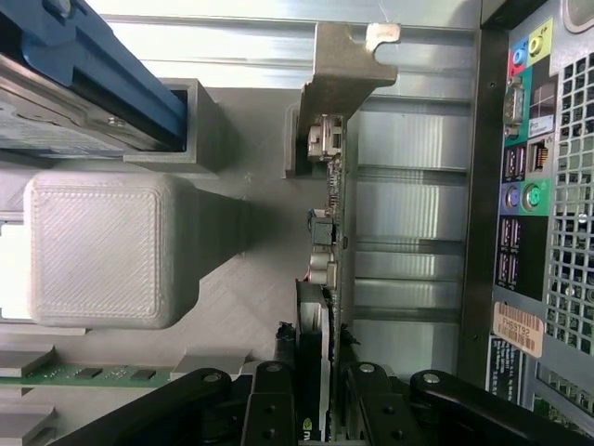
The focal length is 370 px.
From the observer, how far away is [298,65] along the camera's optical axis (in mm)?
206

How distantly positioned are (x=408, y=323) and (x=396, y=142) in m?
0.104

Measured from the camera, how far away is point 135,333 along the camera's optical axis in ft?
0.675

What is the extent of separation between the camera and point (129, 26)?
206 millimetres

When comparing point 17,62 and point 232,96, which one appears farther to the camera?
point 232,96

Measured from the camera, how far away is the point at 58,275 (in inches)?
2.50

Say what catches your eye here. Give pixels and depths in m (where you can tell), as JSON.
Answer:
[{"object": "hard drive", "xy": [89, 84], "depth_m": 0.094}, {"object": "card", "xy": [336, 218]}, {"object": "metal bracket", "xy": [342, 74], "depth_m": 0.080}, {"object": "pale block", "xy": [111, 250], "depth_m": 0.063}, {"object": "computer case", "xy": [568, 186], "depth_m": 0.144}, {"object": "green memory stick", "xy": [93, 375], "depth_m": 0.192}]

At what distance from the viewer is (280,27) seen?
0.673ft

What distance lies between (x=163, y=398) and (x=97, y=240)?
0.154ft

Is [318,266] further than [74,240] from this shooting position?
Yes

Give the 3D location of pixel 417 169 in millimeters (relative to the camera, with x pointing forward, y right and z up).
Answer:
(208, 69, 33)

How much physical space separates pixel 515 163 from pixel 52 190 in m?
0.192

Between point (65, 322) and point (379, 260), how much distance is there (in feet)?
0.560

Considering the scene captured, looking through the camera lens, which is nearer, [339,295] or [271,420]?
[271,420]

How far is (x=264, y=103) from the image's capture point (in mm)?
202

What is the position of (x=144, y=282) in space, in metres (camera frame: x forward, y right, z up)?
(0.063, -0.026, -0.010)

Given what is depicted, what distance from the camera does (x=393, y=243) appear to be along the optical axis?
210mm

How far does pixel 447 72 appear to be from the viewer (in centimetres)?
20.5
